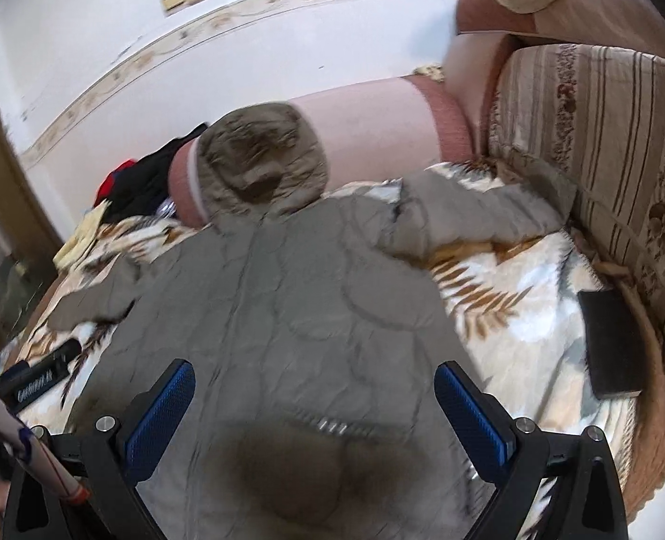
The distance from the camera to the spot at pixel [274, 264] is 0.44 metres.
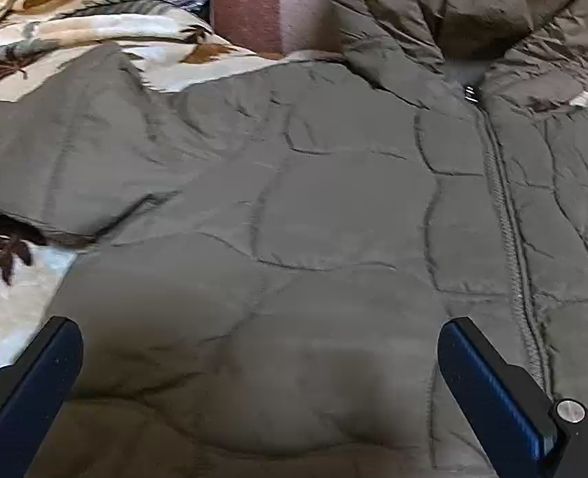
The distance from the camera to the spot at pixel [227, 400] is 0.16 metres.
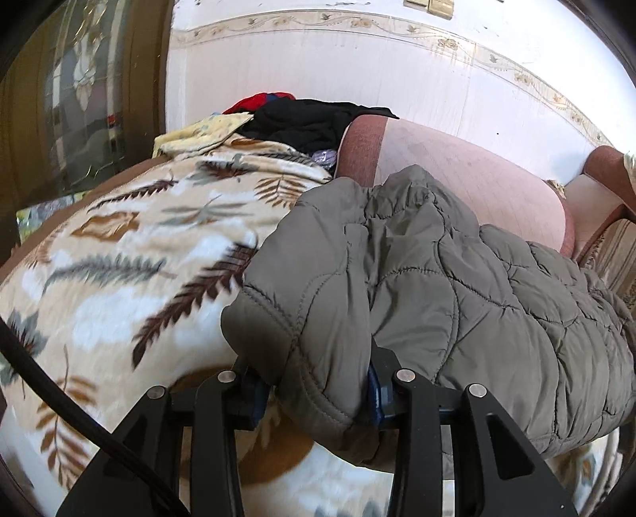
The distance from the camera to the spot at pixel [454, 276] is 0.15 metres.
